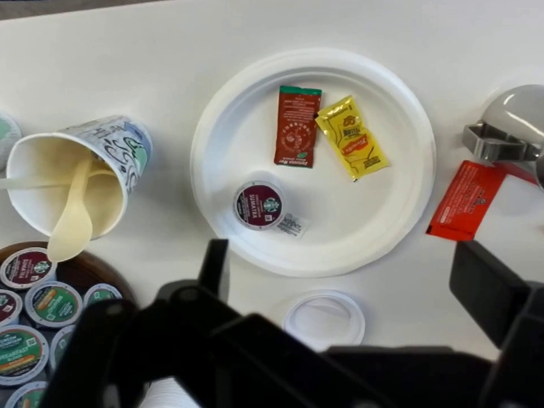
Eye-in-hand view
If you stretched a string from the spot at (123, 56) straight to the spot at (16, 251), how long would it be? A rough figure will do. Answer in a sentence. The 3D distance between the spot at (123, 56) and the spot at (16, 251) comes to 0.23 meters.
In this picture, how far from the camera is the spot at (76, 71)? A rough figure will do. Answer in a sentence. From the lens, the spot at (76, 71) is about 0.37 meters away.
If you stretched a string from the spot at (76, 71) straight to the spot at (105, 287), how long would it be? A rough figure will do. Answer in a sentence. The distance separating the spot at (76, 71) and the spot at (105, 287) is roughly 0.21 meters.
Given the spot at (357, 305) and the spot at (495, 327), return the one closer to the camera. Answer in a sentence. Weighing the spot at (357, 305) against the spot at (495, 327) for camera distance, the nearer is the spot at (495, 327).
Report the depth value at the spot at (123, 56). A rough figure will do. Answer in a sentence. The estimated depth of the spot at (123, 56) from the camera is 0.36 meters.
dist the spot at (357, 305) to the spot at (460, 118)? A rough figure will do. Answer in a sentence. Taking depth into account, the spot at (357, 305) and the spot at (460, 118) are 0.23 meters apart.
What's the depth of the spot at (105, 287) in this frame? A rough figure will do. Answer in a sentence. In camera coordinates, the spot at (105, 287) has a depth of 0.43 meters.
